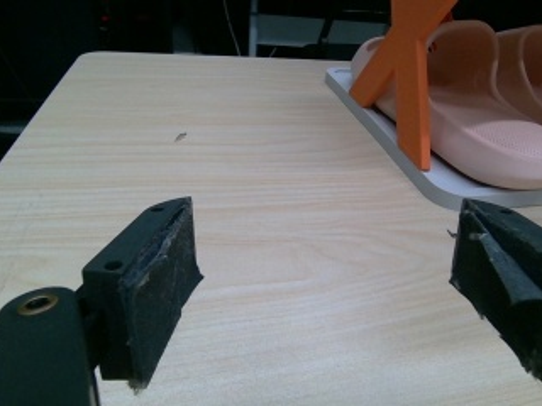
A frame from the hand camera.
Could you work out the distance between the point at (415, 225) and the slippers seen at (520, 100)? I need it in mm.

Roughly 177 millimeters.

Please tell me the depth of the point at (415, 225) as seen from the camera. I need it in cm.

Approximately 22.2 centimeters.

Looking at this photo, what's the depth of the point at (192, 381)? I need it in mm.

The depth is 140 millimeters.

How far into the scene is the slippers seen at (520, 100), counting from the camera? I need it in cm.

That's 29.8 centimeters.

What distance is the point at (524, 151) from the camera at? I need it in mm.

Looks like 225 millimeters.

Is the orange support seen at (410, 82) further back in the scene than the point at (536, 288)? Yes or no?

yes

